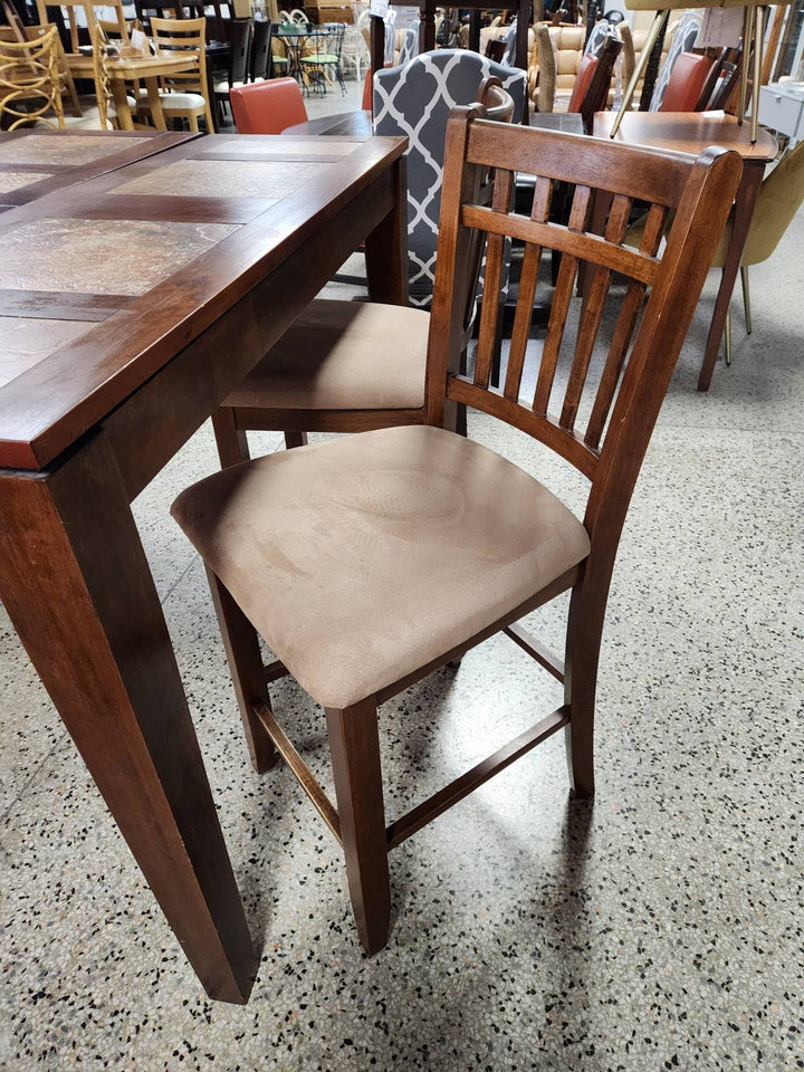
Of the chair seat cushion located at column 376, row 549 and the gray patterned chair located at column 426, row 133, the lower depth value goes to the chair seat cushion.
The length of the chair seat cushion located at column 376, row 549 is about 0.5 metres.
